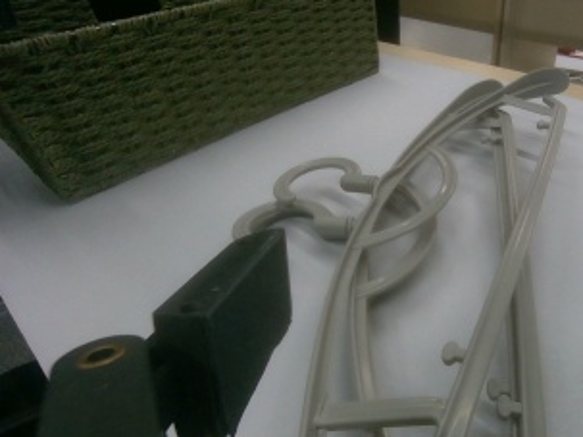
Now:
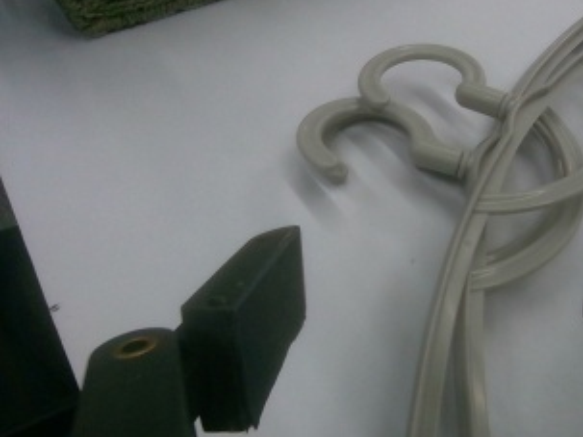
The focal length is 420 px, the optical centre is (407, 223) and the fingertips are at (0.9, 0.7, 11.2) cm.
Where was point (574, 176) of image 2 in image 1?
[423, 211]
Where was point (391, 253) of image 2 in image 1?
[308, 295]
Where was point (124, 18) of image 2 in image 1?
[98, 185]
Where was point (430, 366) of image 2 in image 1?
[323, 340]
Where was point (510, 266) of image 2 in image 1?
[384, 279]
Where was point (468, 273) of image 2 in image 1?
[352, 285]
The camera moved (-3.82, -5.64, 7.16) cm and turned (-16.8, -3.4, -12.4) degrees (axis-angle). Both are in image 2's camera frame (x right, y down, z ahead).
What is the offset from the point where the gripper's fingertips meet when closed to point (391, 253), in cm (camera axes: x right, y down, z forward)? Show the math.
Same point in image 1: (308, 295)
Lens distortion: small
Corrected for the turn = (308, 295) rotated by (16.8, 3.4, 12.4) degrees = (334, 152)
Parallax in y = 152 - 253 = -101 px
Pixels from centre = 152 - 223 = -71 px
Depth = (focal length * move down - pixels from centre * move ahead) / parallax = (420 * (-5.64) - (-71) * 7.16) / (-101) = (-2368.8 - (-508.36)) / (-101) = -1860.44 / (-101) = 18.4 cm
Right of the camera = (x - centre x) * depth / focal length = (391 - 407) * 18.4 / 420 = -0.7 cm
Down from the camera = (y - centre y) * depth / focal length = (253 - 223) * 18.4 / 420 = 1.3 cm
Offset = (right, down, depth) - fingertips = (-0.7, 1.3, 18.4) - (0.9, 0.7, 11.2) = (-1.6, 0.6, 7.2) cm
Is that point where the fingertips would close? no
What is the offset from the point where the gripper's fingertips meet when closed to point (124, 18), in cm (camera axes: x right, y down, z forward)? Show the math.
Same point in image 1: (98, 185)
Lens distortion: small
Corrected for the turn = (98, 185) rotated by (16.8, 3.4, 12.4) degrees = (137, -10)
Parallax in y = -10 - 18 = -28 px
Pixels from centre = -10 - 223 = -233 px
Depth = (focal length * move down - pixels from centre * move ahead) / parallax = (420 * (-5.64) - (-233) * 7.16) / (-28) = (-2368.8 - (-1668.28)) / (-28) = -700.52 / (-28) = 25.0 cm
Right of the camera ≈ -17.1 cm
Down from the camera ≈ -12.3 cm
Offset = (right, down, depth) - fingertips = (-17.1, -12.3, 25.0) - (0.9, 0.7, 11.2) = (-18.0, -13.0, 13.8) cm
Is that point where the fingertips would close? no
